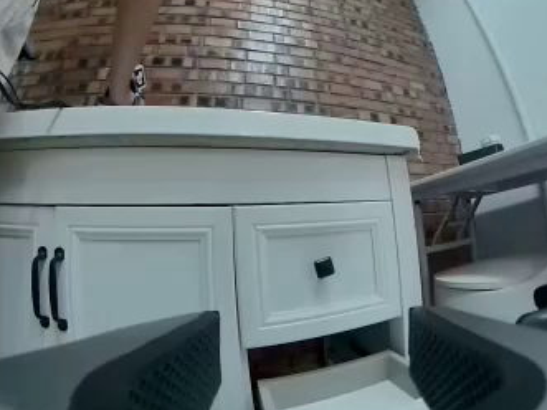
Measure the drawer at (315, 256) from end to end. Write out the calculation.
Physical size ≈ 21.5 cm
Endpoints: (312, 205), (322, 335)
Apparent size = √((322 − 312)² + (335 − 205)²) = 130 px
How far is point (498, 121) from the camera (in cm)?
103.4
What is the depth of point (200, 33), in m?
0.963
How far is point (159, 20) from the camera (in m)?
0.925
